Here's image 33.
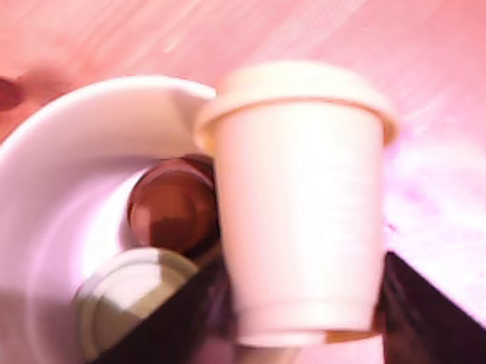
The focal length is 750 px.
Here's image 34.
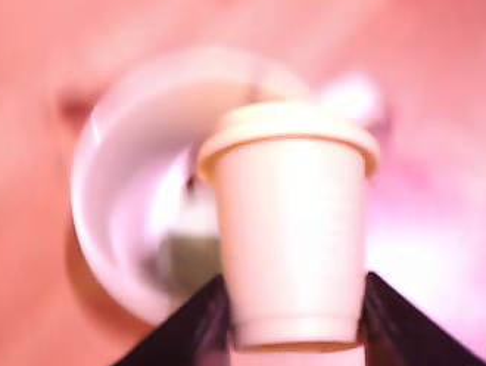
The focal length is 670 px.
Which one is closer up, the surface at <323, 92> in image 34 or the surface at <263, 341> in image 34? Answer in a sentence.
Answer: That would be the surface at <263, 341> in image 34.
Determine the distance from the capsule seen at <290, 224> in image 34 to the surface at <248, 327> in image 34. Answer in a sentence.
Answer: They're about 2cm apart.
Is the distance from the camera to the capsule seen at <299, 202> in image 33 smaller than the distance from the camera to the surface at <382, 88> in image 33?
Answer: yes
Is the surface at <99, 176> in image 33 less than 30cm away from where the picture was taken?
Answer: yes
